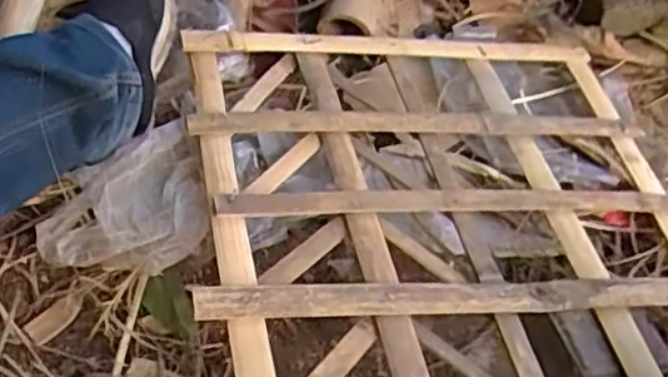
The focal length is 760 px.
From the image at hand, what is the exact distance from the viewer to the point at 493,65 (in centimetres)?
104.6

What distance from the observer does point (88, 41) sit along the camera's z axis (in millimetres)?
776

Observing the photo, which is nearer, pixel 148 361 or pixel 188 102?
pixel 148 361

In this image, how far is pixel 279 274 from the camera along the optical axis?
68.2 centimetres

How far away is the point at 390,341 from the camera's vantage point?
660mm

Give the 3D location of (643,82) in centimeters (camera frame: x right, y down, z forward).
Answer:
(42.3, -14.6, 113.0)

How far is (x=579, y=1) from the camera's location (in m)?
1.234

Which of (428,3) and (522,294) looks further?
(428,3)

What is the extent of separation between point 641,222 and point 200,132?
0.493 meters

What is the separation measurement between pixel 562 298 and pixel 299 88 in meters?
0.381

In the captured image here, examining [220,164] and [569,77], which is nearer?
[220,164]

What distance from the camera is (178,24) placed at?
0.952 metres

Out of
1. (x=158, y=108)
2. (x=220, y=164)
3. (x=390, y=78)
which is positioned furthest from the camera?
(x=390, y=78)

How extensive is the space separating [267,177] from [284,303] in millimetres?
176

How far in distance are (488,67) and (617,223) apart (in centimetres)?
26.2

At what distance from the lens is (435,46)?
1038mm

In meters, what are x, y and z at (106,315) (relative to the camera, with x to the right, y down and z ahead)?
(-0.211, 0.118, 0.688)

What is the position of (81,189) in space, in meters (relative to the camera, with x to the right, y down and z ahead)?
(-0.258, 0.001, 0.756)

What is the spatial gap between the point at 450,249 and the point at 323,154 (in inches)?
6.65

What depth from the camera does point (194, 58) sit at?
0.903 m

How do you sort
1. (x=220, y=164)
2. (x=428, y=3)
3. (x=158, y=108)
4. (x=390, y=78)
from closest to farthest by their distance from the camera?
1. (x=220, y=164)
2. (x=158, y=108)
3. (x=390, y=78)
4. (x=428, y=3)

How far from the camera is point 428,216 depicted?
81.6 cm

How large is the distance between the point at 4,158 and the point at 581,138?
65.0 centimetres
